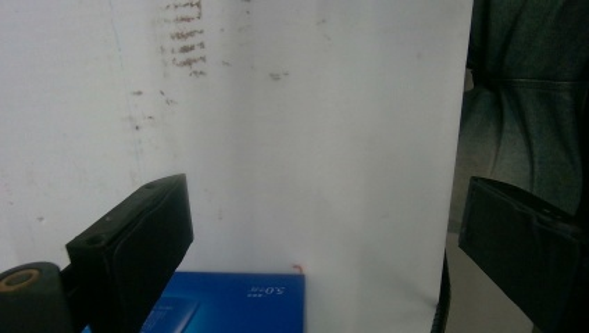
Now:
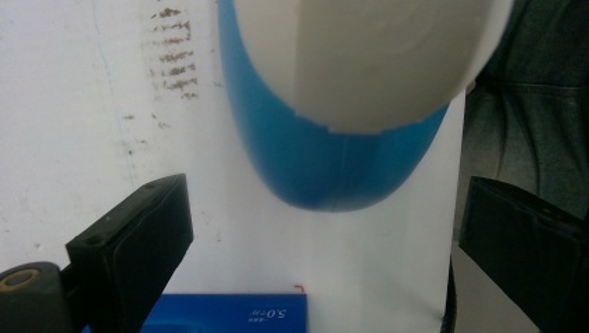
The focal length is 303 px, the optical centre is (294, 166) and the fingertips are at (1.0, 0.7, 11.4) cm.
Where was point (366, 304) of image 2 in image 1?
[362, 288]
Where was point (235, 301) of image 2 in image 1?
[234, 279]
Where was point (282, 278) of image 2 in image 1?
[281, 257]
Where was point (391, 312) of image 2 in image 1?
[386, 298]
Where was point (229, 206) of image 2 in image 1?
[232, 184]
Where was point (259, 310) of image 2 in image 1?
[257, 287]
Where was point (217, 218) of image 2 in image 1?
[219, 196]
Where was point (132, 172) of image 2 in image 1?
[138, 147]
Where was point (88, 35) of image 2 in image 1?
[101, 10]
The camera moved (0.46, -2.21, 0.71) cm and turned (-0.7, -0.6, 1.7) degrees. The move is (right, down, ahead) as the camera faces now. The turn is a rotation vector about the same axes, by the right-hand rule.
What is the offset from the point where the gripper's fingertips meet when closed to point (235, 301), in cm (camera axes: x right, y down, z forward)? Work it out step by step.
In image 1: (234, 279)
Lens distortion: small
With the camera's turn undone = (234, 279) rotated by (0.7, 0.6, -1.7) degrees = (241, 276)
Shift in y = 276 - 301 = -25 px
Pixels from centre = 276 - 166 = 110 px
Depth = (focal length * move down - pixels from centre * move ahead) / shift = (303 * (-2.21) - 110 * 0.71) / (-25) = (-669.63 - 78.1) / (-25) = -747.73 / (-25) = 29.9 cm
Right of the camera = (x - centre x) * depth / focal length = (235 - 294) * 29.9 / 303 = -5.8 cm
Down from the camera = (y - centre y) * depth / focal length = (301 - 166) * 29.9 / 303 = 13.3 cm
From the fingertips = (right, down, depth) - fingertips = (-5.8, 13.3, 29.9) - (1.0, 0.7, 11.4) = (-6.8, 12.6, 18.5) cm
Between the fingers? no
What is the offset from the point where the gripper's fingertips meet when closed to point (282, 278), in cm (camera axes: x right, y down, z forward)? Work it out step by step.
In image 1: (281, 257)
Lens distortion: small
With the camera's turn undone = (281, 257) rotated by (0.7, 0.6, -1.7) degrees = (287, 253)
Shift in y = 253 - 278 = -25 px
Pixels from centre = 253 - 166 = 87 px
Depth = (focal length * move down - pixels from centre * move ahead) / shift = (303 * (-2.21) - 87 * 0.71) / (-25) = (-669.63 - 61.77) / (-25) = -731.4 / (-25) = 29.3 cm
Right of the camera = (x - centre x) * depth / focal length = (282 - 294) * 29.3 / 303 = -1.2 cm
Down from the camera = (y - centre y) * depth / focal length = (278 - 166) * 29.3 / 303 = 10.8 cm
From the fingertips = (right, down, depth) - fingertips = (-1.2, 10.8, 29.3) - (1.0, 0.7, 11.4) = (-2.2, 10.1, 17.9) cm
Between the fingers? no
